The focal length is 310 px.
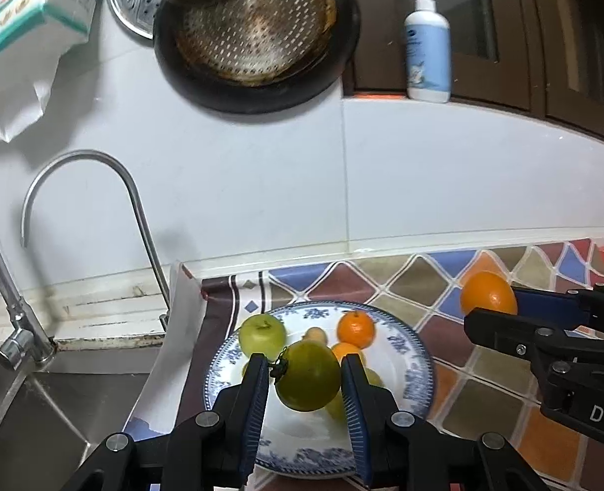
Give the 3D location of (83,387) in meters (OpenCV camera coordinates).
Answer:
(-0.287, 0.173, 0.288)

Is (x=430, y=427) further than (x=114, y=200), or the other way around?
(x=114, y=200)

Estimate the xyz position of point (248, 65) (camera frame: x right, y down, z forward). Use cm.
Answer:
(-5.3, -18.5, 27.0)

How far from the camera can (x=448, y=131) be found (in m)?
0.352

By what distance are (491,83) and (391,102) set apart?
23.2 centimetres

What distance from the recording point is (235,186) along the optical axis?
1.194 feet

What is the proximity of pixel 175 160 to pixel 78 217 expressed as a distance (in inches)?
6.90

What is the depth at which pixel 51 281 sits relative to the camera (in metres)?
0.386

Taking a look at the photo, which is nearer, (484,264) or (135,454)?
(135,454)

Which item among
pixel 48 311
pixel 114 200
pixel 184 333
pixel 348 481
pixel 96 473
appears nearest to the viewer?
pixel 96 473

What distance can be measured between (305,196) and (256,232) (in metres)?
0.078

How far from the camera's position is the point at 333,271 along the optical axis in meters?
0.386

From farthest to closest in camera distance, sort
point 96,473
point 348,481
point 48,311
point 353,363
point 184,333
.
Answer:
point 48,311 > point 184,333 > point 348,481 > point 353,363 > point 96,473

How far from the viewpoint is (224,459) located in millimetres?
60

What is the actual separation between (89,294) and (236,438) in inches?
18.03

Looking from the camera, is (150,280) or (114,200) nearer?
(114,200)

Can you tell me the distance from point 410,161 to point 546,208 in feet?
0.953

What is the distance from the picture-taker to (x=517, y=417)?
0.624 feet

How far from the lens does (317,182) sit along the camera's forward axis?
370 millimetres

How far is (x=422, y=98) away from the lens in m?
0.351

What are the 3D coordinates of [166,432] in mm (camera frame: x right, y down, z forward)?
(-130, 170, 226)

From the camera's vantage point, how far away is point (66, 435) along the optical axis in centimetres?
22.0

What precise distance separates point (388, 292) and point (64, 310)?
1.709 ft
